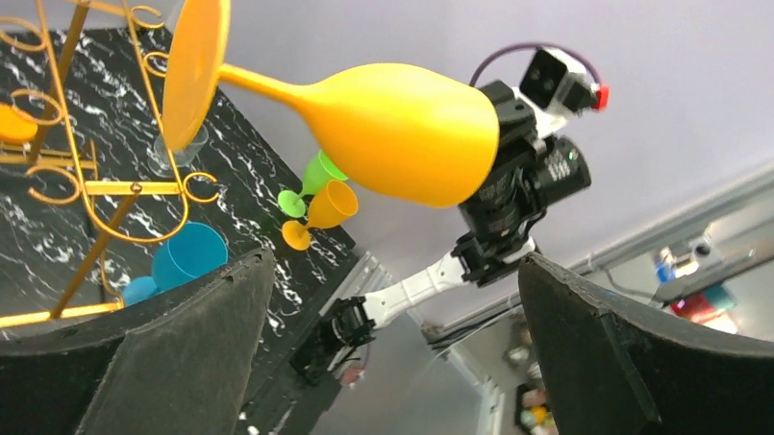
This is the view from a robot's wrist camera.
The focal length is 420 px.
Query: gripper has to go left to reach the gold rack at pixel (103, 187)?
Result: yep
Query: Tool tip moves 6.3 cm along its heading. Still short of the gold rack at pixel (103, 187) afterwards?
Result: yep
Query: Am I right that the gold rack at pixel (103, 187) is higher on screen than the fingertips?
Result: yep
